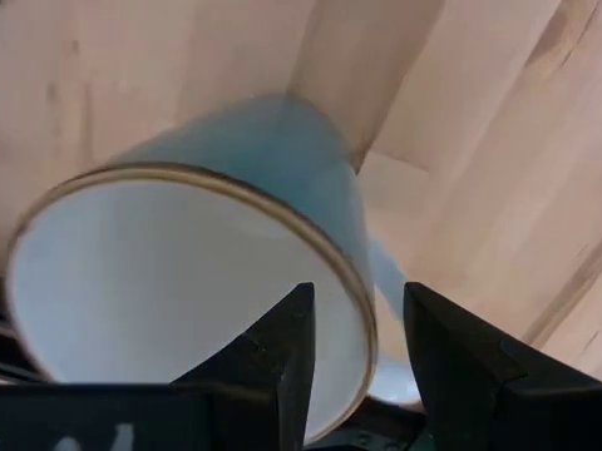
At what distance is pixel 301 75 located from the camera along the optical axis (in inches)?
7.06

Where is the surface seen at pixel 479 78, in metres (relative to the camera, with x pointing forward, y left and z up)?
(0.168, -0.076, 0.063)

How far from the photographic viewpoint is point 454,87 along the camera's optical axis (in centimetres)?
17.1

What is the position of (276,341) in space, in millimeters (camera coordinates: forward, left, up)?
(72, 4, -21)

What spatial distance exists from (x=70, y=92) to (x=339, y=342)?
18.3cm

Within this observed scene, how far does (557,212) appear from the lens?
0.19 meters

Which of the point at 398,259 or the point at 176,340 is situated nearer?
the point at 176,340

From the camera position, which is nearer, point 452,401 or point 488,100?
point 452,401

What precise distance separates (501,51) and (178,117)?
0.15 meters

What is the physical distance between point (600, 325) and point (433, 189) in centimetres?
13.2

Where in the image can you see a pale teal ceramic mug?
[291,149]

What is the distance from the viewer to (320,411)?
0.349 ft

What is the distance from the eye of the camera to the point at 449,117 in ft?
0.58

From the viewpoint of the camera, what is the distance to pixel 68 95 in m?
0.20

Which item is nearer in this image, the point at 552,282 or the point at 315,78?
the point at 315,78

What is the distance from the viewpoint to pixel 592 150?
0.573 feet

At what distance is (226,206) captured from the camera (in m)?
0.08

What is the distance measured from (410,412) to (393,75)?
22.2 centimetres
